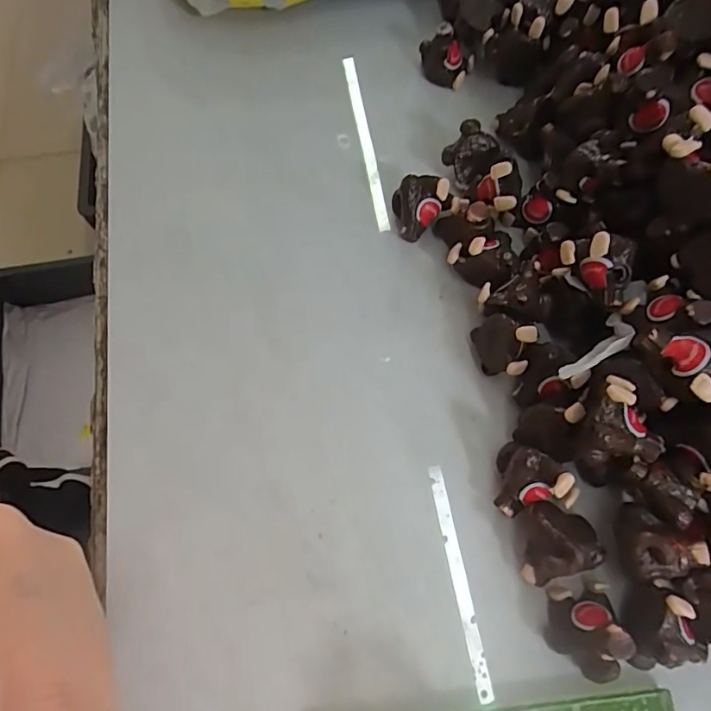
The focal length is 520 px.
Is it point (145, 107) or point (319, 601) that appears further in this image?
point (145, 107)

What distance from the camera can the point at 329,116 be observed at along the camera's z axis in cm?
23.6

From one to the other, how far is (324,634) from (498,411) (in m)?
0.092

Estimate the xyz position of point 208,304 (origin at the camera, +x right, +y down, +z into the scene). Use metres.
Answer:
(-0.058, -0.020, 0.206)

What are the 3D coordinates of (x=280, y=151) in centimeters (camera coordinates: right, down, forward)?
(-3.3, -9.1, 23.4)

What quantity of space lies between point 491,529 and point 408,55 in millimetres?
213

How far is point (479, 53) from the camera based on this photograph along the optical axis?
0.230 metres

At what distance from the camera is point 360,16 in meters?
0.250

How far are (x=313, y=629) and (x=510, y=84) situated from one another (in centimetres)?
23.0

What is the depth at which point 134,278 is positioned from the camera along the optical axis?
0.215 meters

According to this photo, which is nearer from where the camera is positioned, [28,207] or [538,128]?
[538,128]

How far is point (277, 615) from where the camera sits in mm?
164

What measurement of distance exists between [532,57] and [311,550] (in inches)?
8.38

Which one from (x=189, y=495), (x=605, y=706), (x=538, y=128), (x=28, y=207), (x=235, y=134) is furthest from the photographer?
(x=28, y=207)

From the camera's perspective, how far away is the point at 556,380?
172 millimetres

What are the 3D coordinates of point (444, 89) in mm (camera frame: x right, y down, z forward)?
(40, -119, 234)

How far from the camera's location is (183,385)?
19.4 centimetres

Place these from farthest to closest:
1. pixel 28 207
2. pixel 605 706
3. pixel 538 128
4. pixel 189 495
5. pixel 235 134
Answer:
pixel 28 207
pixel 235 134
pixel 538 128
pixel 189 495
pixel 605 706

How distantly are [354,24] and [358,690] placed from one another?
0.906 ft

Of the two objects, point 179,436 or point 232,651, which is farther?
point 179,436

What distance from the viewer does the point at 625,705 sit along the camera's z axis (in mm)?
148

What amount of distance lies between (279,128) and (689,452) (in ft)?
0.668

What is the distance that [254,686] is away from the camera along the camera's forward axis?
15.6 centimetres
